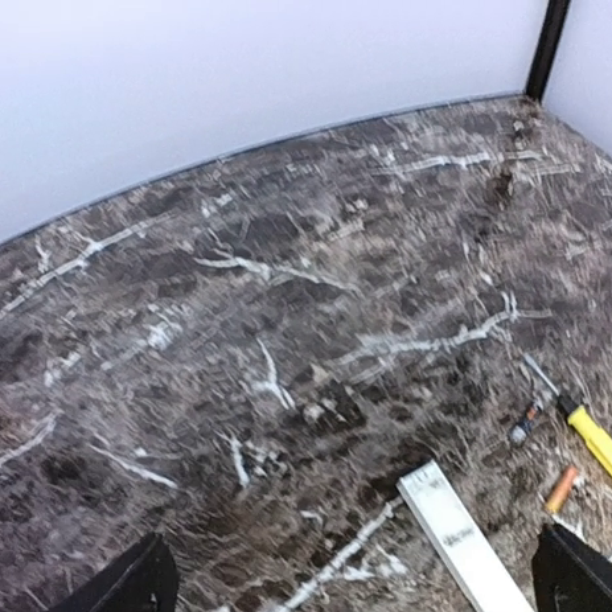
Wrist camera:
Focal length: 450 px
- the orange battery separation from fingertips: 28.2 cm
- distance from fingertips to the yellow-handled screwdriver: 31.4 cm
